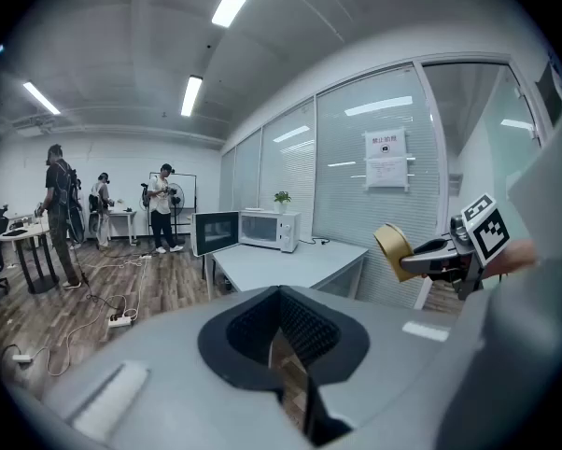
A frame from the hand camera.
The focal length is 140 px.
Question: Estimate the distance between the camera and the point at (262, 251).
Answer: 0.917 m

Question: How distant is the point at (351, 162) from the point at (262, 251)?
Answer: 1.069 m

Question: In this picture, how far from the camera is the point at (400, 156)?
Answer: 0.808 m

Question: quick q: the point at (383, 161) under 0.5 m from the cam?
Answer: no

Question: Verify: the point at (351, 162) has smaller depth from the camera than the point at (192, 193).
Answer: yes

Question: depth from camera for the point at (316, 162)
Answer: 1.395 m

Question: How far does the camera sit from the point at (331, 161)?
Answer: 1.266 m

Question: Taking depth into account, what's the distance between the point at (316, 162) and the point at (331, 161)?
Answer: 0.180 m

